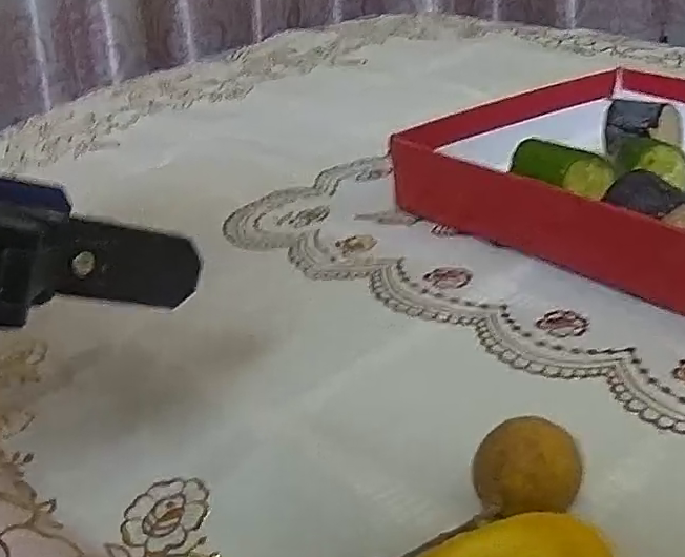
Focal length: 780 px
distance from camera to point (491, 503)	0.177 metres.
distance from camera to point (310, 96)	0.572 metres.
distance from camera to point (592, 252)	0.270 metres.
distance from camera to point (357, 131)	0.475 metres.
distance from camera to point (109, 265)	0.177 metres.
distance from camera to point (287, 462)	0.210 metres.
